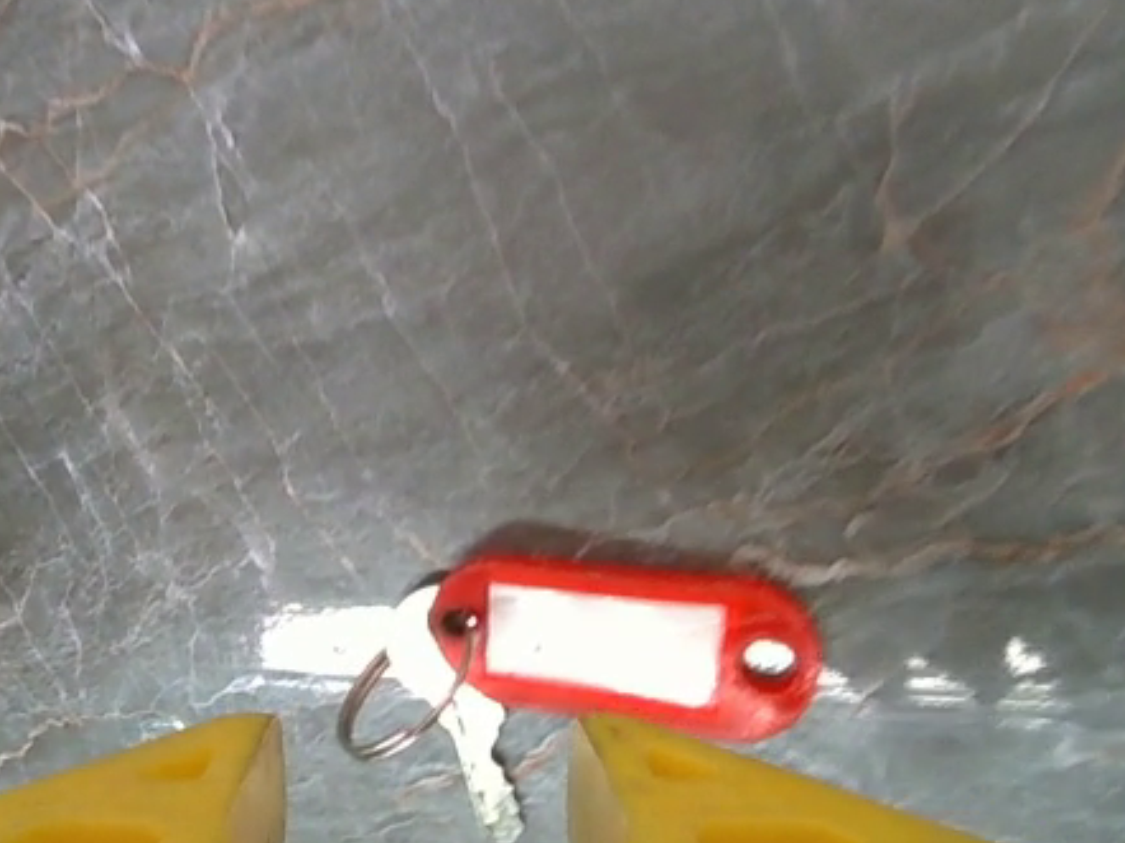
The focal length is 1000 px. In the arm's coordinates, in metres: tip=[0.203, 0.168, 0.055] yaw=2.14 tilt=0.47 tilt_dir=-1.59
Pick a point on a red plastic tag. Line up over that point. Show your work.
Red plastic tag: at (632, 645)
Going straight down, the gripper lands at: (541, 608)
Error right in the picture ≈ 0.011 m
Error up in the picture ≈ -0.003 m
Picture right, in the arm's axes = (cos(yaw), sin(yaw)) = (cos(2.14), sin(2.14)) = (-0.539, 0.842)
Picture up, in the arm's axes = (-sin(yaw), cos(yaw)) = (-0.842, -0.539)
Move = error right × picture right + error up × picture up = 0.011 × (-0.539, 0.842) + (-0.003) × (-0.842, -0.539) = (-0.003, 0.011) m
Target = tip + move = (0.203, 0.168) + (-0.003, 0.011) = (0.200, 0.179) m
Length of the move = √((-0.003)² + 0.011²) = 0.011 m
Lined up to begin with (within 0.02 m)? 0.011 < 0.02, so yes
